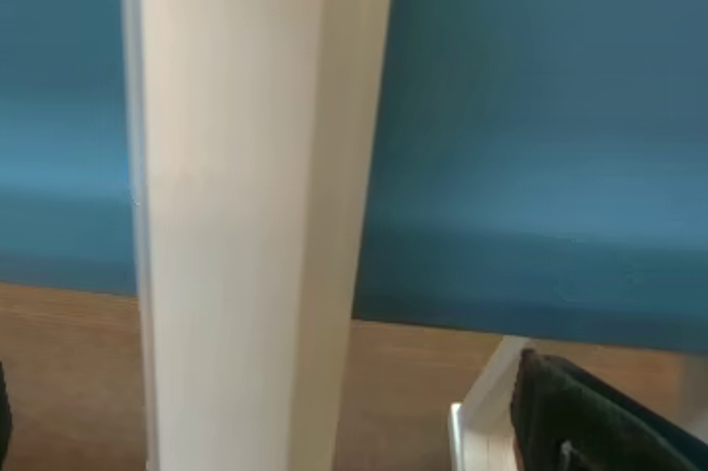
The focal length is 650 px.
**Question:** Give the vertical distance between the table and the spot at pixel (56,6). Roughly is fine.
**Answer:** 256 mm

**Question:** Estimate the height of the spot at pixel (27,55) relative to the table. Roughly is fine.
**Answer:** 249 mm

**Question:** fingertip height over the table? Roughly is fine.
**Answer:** 210 mm

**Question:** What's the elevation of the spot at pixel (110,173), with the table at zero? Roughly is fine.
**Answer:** 233 mm

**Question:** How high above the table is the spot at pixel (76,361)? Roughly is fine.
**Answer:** 0 mm

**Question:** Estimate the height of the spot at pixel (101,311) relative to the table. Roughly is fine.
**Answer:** 0 mm

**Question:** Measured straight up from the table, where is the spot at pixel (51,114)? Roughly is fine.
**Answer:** 240 mm

